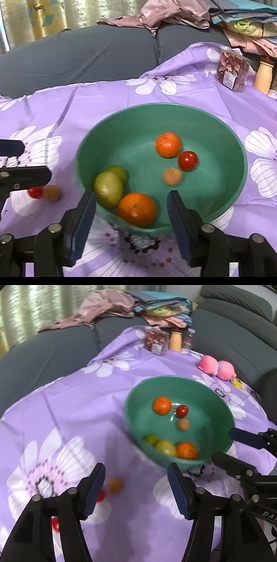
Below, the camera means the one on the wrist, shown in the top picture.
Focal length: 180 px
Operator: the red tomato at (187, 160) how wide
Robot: 1.2 inches.
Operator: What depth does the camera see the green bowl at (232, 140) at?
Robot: 7.9 inches.
